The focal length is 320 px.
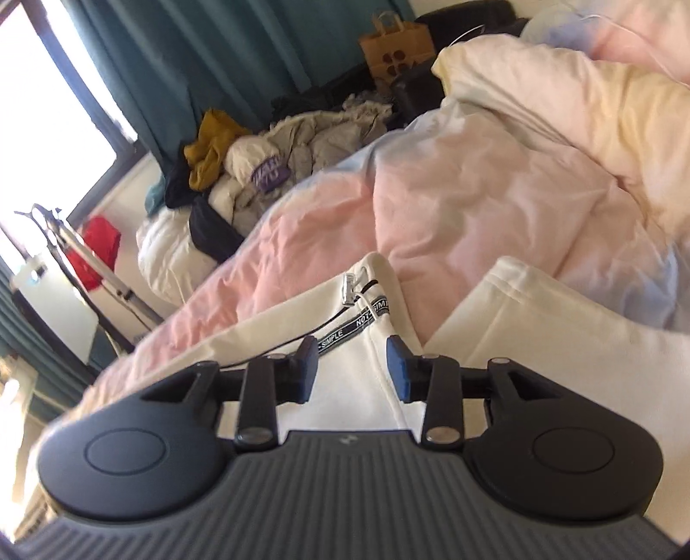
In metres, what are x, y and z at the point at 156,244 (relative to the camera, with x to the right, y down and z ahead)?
(-0.643, -0.076, 0.916)

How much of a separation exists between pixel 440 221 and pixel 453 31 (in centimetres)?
121.8

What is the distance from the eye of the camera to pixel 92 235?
105.4 cm

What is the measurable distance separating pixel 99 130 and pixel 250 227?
1.099 meters

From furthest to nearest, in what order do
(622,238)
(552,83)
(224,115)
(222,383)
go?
(224,115) → (552,83) → (622,238) → (222,383)

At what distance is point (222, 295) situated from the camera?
35.4 centimetres

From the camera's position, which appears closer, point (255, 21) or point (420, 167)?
point (420, 167)

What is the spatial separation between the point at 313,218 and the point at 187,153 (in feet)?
2.845

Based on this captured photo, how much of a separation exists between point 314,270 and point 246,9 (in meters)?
1.385

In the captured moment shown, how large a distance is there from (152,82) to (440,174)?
4.142 ft

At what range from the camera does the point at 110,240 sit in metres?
1.129

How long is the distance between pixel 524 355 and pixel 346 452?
139 mm

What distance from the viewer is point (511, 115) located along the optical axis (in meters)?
0.361

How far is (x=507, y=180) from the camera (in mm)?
287

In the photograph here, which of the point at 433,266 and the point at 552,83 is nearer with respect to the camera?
the point at 433,266

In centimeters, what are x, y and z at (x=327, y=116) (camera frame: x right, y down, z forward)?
(-7.9, -48.4, 94.7)

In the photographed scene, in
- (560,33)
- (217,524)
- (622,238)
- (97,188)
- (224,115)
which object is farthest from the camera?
(97,188)

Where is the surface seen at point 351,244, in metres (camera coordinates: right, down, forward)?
(-0.001, -0.023, 0.315)

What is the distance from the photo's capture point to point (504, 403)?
65mm

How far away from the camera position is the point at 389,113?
105.7 centimetres

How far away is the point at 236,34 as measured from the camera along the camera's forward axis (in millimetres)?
1031

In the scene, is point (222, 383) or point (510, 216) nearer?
point (222, 383)

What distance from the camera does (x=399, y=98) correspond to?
2.633 feet
